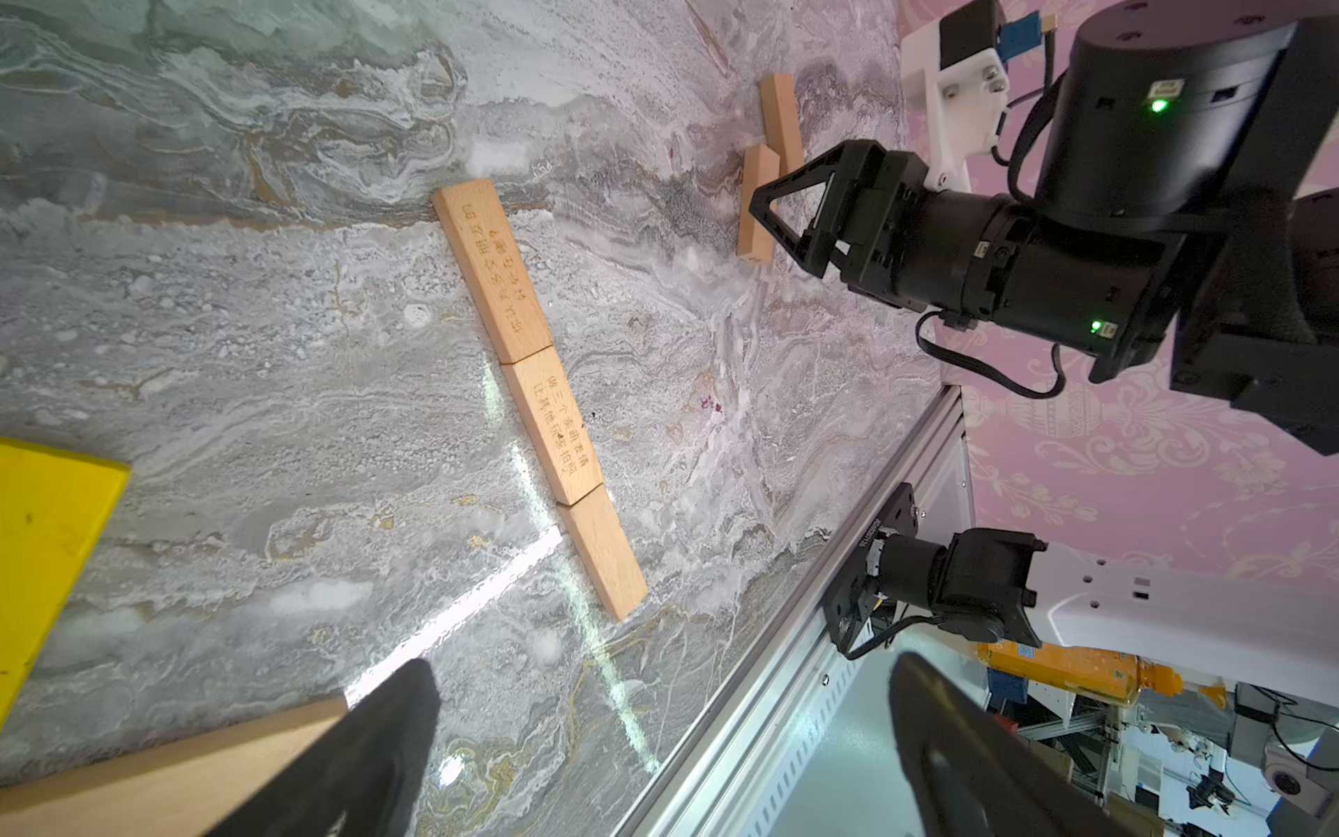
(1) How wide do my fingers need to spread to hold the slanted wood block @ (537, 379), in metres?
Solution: Roughly 0.028 m.
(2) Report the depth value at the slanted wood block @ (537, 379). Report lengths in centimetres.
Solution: About 22.9 cm.
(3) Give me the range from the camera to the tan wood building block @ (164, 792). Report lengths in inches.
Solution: It's about 5.9 in away.
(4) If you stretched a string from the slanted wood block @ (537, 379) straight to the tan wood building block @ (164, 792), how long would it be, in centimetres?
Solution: Roughly 18.1 cm.
